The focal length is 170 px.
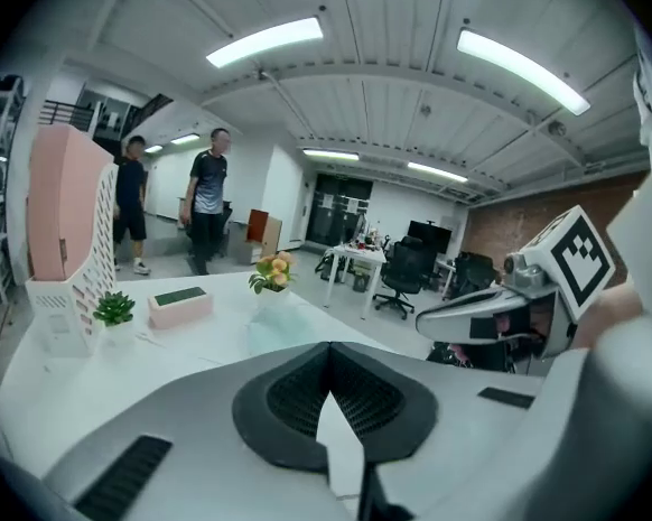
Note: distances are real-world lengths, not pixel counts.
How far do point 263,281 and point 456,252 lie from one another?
523.6cm

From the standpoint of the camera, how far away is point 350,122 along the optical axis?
2.524 m

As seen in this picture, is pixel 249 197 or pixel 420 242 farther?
pixel 249 197

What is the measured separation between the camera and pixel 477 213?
11.141 feet

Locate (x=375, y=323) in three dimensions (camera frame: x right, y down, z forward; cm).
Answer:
(62.2, 78.8, 199.8)

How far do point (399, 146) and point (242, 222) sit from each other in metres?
3.456

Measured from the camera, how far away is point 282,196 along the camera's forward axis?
372.7 cm

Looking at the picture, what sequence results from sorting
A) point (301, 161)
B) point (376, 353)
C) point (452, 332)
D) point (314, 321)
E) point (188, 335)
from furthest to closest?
point (301, 161)
point (314, 321)
point (188, 335)
point (452, 332)
point (376, 353)

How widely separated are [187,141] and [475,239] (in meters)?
7.612

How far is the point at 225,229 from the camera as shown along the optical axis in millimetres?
2991

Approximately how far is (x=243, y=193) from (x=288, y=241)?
1.705 meters

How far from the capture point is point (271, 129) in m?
2.924

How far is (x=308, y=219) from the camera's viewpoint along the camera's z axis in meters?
5.156

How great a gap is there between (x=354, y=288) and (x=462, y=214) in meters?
3.917

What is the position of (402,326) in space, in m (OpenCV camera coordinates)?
(0.994, 0.863, 2.004)

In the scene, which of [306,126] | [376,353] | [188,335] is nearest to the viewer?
[376,353]

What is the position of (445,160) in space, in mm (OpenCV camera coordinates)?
(2447, -2053, 2736)

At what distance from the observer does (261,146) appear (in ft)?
9.844

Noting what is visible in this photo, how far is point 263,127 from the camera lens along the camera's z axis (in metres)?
2.941

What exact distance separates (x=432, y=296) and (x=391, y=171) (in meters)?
3.104

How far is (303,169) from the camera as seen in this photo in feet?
13.731

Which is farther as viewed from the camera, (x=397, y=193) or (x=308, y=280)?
(x=397, y=193)
